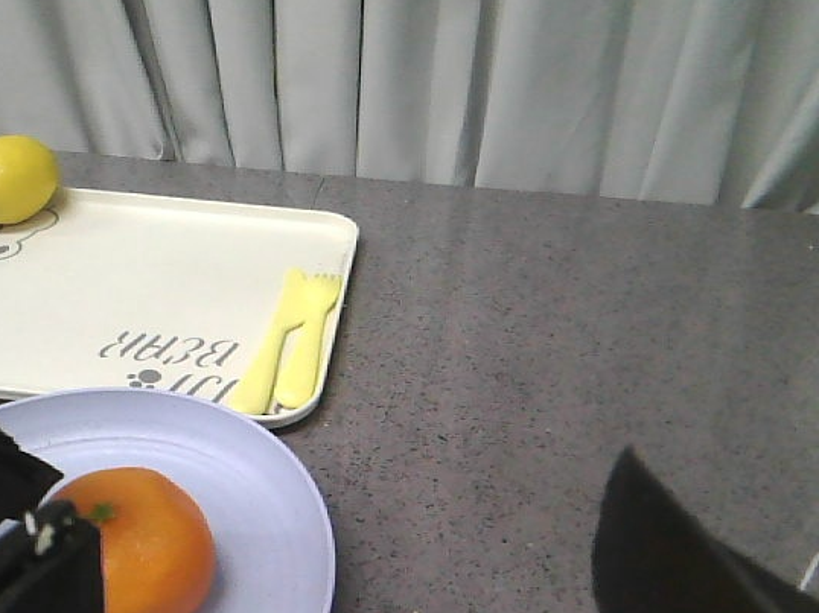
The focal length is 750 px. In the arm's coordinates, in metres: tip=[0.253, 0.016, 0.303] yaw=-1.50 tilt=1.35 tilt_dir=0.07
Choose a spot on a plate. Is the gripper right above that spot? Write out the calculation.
Plate: pixel (279, 514)
Spot straight below the gripper: below the picture
Error right in the picture ≈ -0.028 m
Error up in the picture ≈ 0.169 m
Picture right, in the arm's axes = (cos(yaw), sin(yaw)) = (cos(-1.50), sin(-1.50)) = (0.071, -0.997)
Picture up, in the arm's axes = (-sin(yaw), cos(yaw)) = (0.997, 0.071)
Move = error right · picture right + error up · picture up = -0.028 · (0.071, -0.997) + 0.169 · (0.997, 0.071) = (0.167, 0.040) m
New position = tip + move = (0.253, 0.016) + (0.167, 0.040) = (0.420, 0.056) m
Length of the move = √(0.167² + 0.040²) = 0.172 m
Lined up (within 0.02 m)? 0.172 ≥ 0.02, so no
